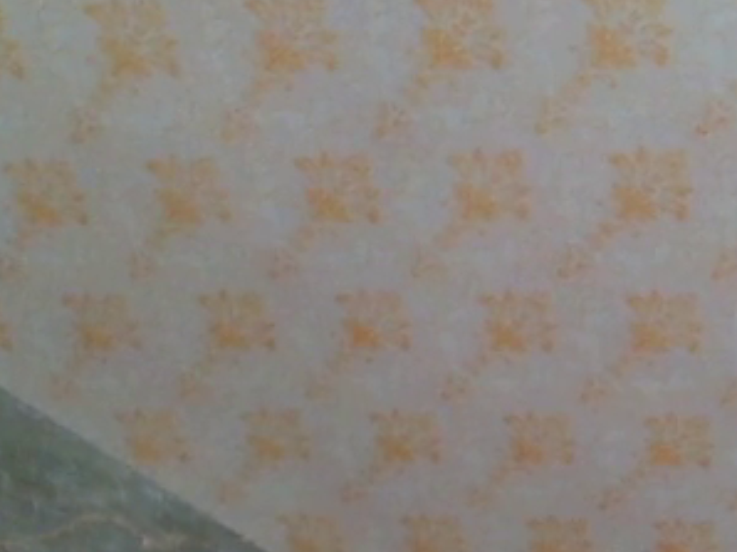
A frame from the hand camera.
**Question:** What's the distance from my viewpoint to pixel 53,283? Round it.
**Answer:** Around 68 cm.

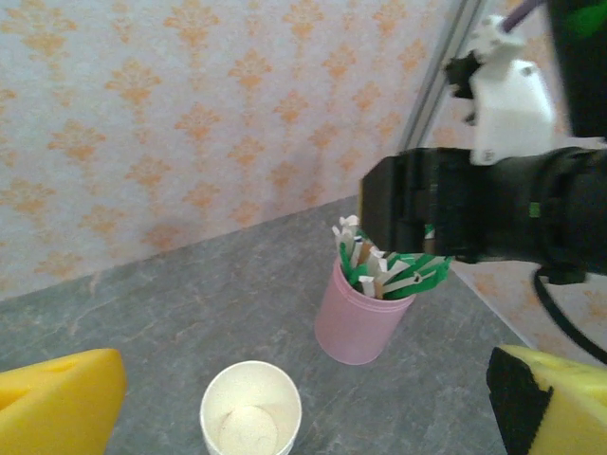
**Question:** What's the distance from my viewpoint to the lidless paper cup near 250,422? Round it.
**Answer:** Around 40 cm.

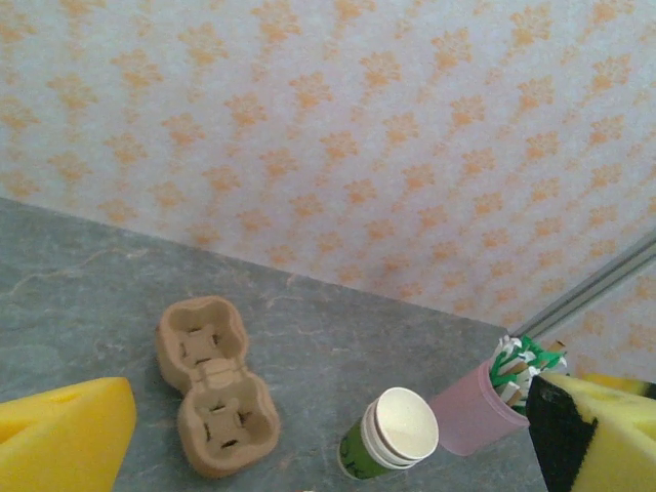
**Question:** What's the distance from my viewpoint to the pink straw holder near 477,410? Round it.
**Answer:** Around 60 cm.

